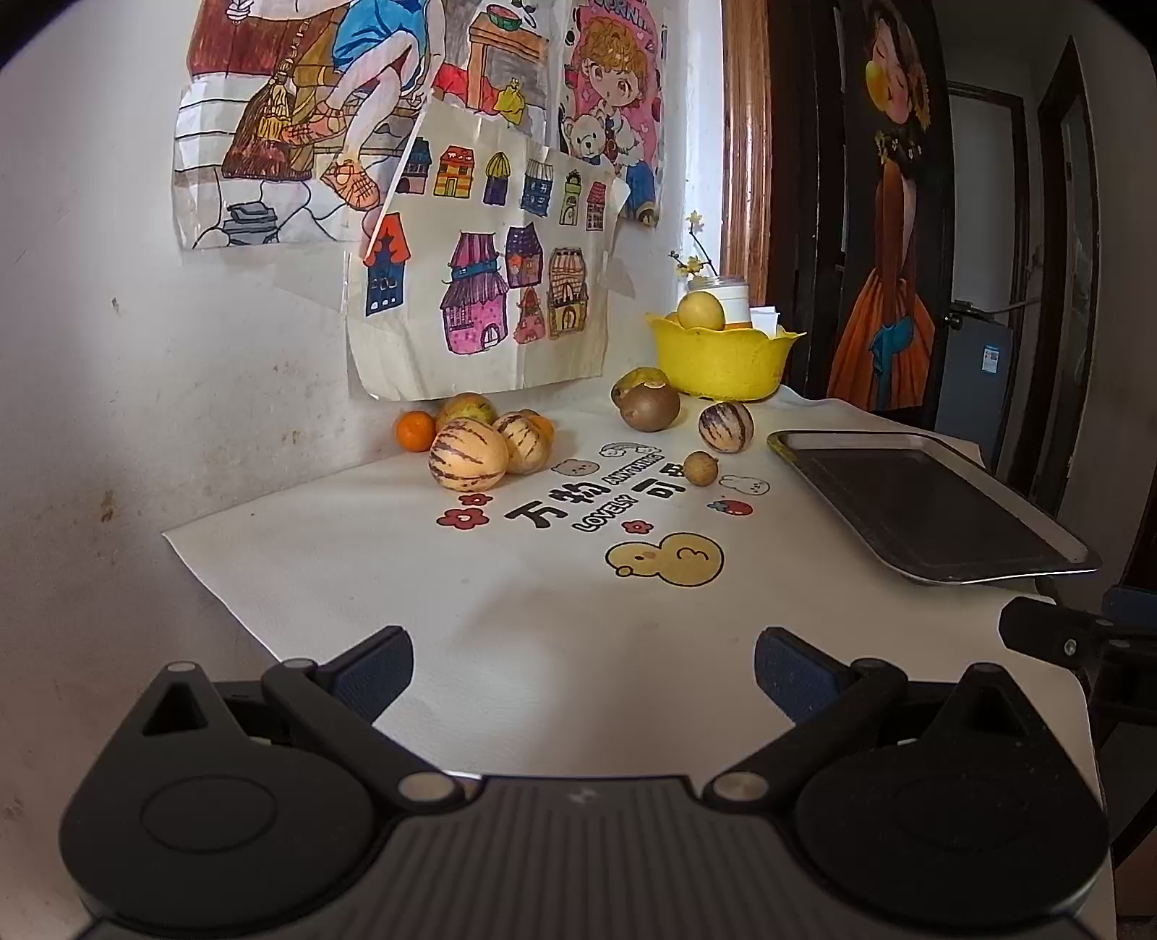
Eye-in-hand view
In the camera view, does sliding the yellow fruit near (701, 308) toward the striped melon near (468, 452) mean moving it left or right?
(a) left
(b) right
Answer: a
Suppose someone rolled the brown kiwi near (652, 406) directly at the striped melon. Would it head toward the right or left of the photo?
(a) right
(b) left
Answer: b
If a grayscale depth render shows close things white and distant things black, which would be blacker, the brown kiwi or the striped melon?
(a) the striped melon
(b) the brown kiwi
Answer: b
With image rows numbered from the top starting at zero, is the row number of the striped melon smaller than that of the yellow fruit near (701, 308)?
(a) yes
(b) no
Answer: b
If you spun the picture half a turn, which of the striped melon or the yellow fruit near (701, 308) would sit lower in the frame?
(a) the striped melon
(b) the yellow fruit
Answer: b
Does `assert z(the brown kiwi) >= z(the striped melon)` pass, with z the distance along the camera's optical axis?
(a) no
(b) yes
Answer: b
